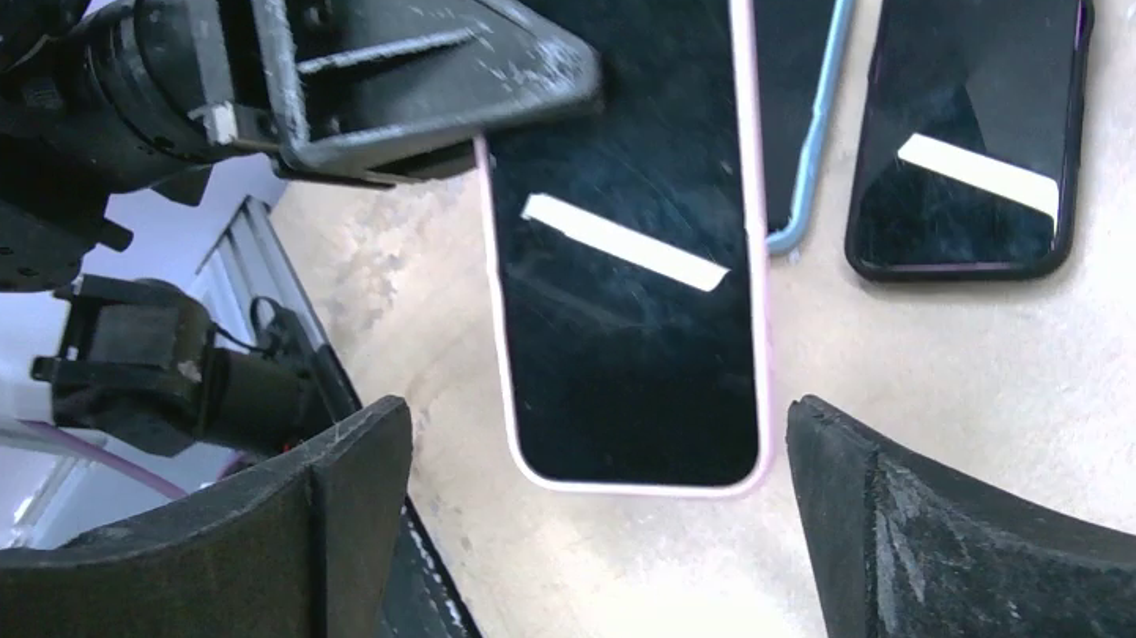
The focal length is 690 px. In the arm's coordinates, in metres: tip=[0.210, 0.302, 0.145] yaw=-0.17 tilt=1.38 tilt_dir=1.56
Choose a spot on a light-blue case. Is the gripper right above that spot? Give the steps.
Light-blue case: pixel (809, 159)
Where the gripper would land: (687, 446)
Gap right in the picture: about 0.015 m
Gap up in the picture: about 0.139 m
Picture right, in the arm's axes = (cos(yaw), sin(yaw)) = (cos(-0.17), sin(-0.17)) = (0.986, -0.169)
Picture up, in the arm's axes = (-sin(yaw), cos(yaw)) = (0.169, 0.986)
Move = gap right * picture right + gap up * picture up = 0.015 * (0.986, -0.169) + 0.139 * (0.169, 0.986) = (0.038, 0.135) m
Goal = tip + move = (0.210, 0.302) + (0.038, 0.135) = (0.248, 0.437) m
Length of the move = sqrt(0.038^2 + 0.135^2) = 0.140 m
Lined up (within 0.02 m)? 0.140 >= 0.02, so no
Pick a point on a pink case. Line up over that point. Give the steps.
Pink case: pixel (758, 199)
Where the gripper would land: (687, 446)
Gap right in the picture: about 0.034 m
Gap up in the picture: about 0.049 m
Picture right, in the arm's axes = (cos(yaw), sin(yaw)) = (cos(-0.17), sin(-0.17)) = (0.986, -0.169)
Picture up, in the arm's axes = (-sin(yaw), cos(yaw)) = (0.169, 0.986)
Move = gap right * picture right + gap up * picture up = 0.034 * (0.986, -0.169) + 0.049 * (0.169, 0.986) = (0.042, 0.043) m
Goal = tip + move = (0.210, 0.302) + (0.042, 0.043) = (0.252, 0.345) m
Length of the move = sqrt(0.042^2 + 0.043^2) = 0.060 m
Lined up already (within 0.02 m)? 0.060 >= 0.02, so no
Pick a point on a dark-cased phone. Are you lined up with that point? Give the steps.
Dark-cased phone: pixel (976, 73)
Where the gripper would land: (687, 446)
Gap right in the picture: about 0.082 m
Gap up in the picture: about 0.148 m
Picture right, in the arm's axes = (cos(yaw), sin(yaw)) = (cos(-0.17), sin(-0.17)) = (0.986, -0.169)
Picture up, in the arm's axes = (-sin(yaw), cos(yaw)) = (0.169, 0.986)
Move = gap right * picture right + gap up * picture up = 0.082 * (0.986, -0.169) + 0.148 * (0.169, 0.986) = (0.106, 0.132) m
Goal = tip + move = (0.210, 0.302) + (0.106, 0.132) = (0.316, 0.434) m
Length of the move = sqrt(0.106^2 + 0.132^2) = 0.169 m
Lined up (within 0.02 m)? 0.169 >= 0.02, so no
